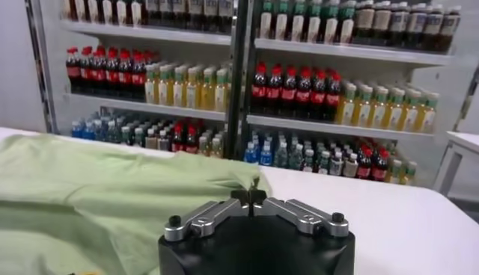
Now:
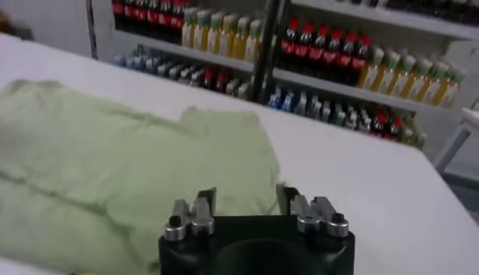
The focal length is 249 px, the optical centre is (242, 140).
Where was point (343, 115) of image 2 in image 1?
[327, 154]
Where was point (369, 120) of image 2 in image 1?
[355, 155]
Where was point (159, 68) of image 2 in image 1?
[123, 128]
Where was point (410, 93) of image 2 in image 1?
[390, 123]
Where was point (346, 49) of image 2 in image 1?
[318, 87]
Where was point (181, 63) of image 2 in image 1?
[148, 120]
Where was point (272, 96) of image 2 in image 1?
[249, 144]
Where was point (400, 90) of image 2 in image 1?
[379, 121]
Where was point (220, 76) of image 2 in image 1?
[191, 129]
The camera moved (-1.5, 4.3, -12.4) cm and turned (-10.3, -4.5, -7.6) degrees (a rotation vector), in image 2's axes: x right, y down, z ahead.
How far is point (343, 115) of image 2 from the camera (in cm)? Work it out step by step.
In image 1: (327, 154)
Lens distortion: small
Without the rotation = (327, 154) rotated by (10.3, 4.5, 7.6) degrees = (350, 122)
Parallax in x = 350 - 343 = 7 px, too small to triangulate
Depth ≈ 131.7 cm
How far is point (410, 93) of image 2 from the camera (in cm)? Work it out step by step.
In image 1: (390, 123)
Lens distortion: small
Without the rotation = (390, 123) rotated by (10.3, 4.5, 7.6) degrees = (426, 98)
Parallax in x = 426 - 410 = 16 px
Pixels from centre = 426 - 242 = 184 px
Depth = (focal length · move right - pixels from centre · move ahead) / parallax = (249 · (-1.5) - 184 · (-12.4)) / 16 = (-373.5 - (-2281.6)) / 16 = 1908.1 / 16 = 119.3 cm
